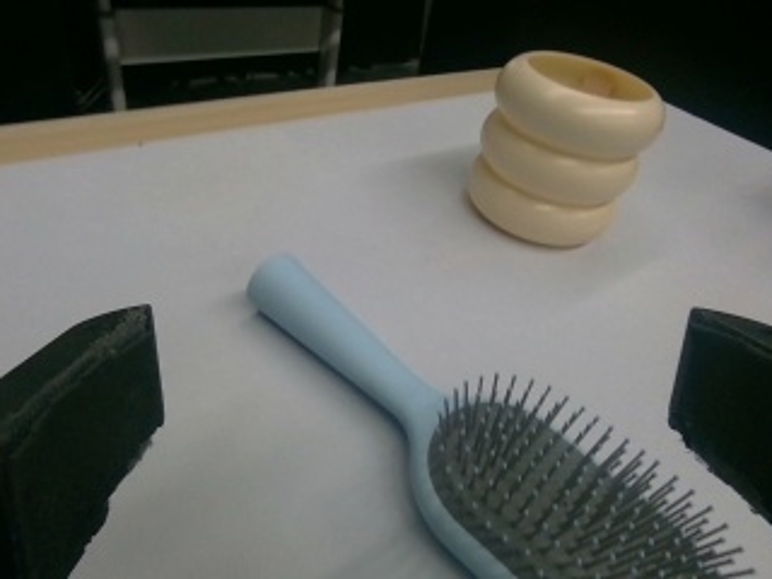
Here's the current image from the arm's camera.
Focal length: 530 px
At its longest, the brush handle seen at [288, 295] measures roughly 10 cm.
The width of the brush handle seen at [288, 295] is 2 cm.
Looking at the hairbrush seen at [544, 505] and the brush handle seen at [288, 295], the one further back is the brush handle.
